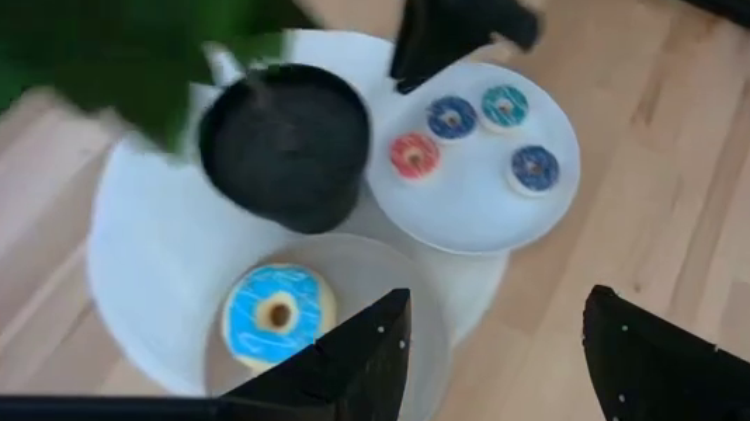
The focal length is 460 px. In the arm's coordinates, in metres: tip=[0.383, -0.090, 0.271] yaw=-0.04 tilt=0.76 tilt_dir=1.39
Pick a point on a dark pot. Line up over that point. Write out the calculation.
Dark pot: pixel (285, 135)
Where the gripper would land: (410, 389)
Error right in the picture: about -0.101 m
Error up in the picture: about 0.169 m
Picture right, in the arm's axes = (cos(yaw), sin(yaw)) = (cos(-0.04), sin(-0.04)) = (0.999, -0.040)
Picture up, in the arm's axes = (-sin(yaw), cos(yaw)) = (0.040, 0.999)
Move = error right * picture right + error up * picture up = -0.101 * (0.999, -0.040) + 0.169 * (0.040, 0.999) = (-0.094, 0.173) m
New position = tip + move = (0.383, -0.090) + (-0.094, 0.173) = (0.289, 0.083) m
Length of the move = sqrt((-0.094)^2 + 0.173^2) = 0.197 m
Already lined up (within 0.02 m)? 0.197 >= 0.02, so no
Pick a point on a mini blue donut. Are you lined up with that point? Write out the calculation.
Mini blue donut: pixel (451, 111)
Where the gripper would land: (410, 389)
Error right in the picture: about 0.030 m
Error up in the picture: about 0.245 m
Picture right, in the arm's axes = (cos(yaw), sin(yaw)) = (cos(-0.04), sin(-0.04)) = (0.999, -0.040)
Picture up, in the arm's axes = (-sin(yaw), cos(yaw)) = (0.040, 0.999)
Move = error right * picture right + error up * picture up = 0.030 * (0.999, -0.040) + 0.245 * (0.040, 0.999) = (0.040, 0.244) m
New position = tip + move = (0.383, -0.090) + (0.040, 0.244) = (0.423, 0.154) m
Length of the move = sqrt(0.040^2 + 0.244^2) = 0.247 m
Lined up (within 0.02 m)? 0.247 >= 0.02, so no
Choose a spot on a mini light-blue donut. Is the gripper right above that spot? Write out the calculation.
Mini light-blue donut: pixel (263, 345)
Where the gripper would land: (410, 389)
Error right in the picture: about -0.110 m
Error up in the picture: about 0.028 m
Picture right, in the arm's axes = (cos(yaw), sin(yaw)) = (cos(-0.04), sin(-0.04)) = (0.999, -0.040)
Picture up, in the arm's axes = (-sin(yaw), cos(yaw)) = (0.040, 0.999)
Move = error right * picture right + error up * picture up = -0.110 * (0.999, -0.040) + 0.028 * (0.040, 0.999) = (-0.109, 0.032) m
New position = tip + move = (0.383, -0.090) + (-0.109, 0.032) = (0.274, -0.058) m
Length of the move = sqrt((-0.109)^2 + 0.032^2) = 0.114 m
Lined up (within 0.02 m)? 0.114 >= 0.02, so no
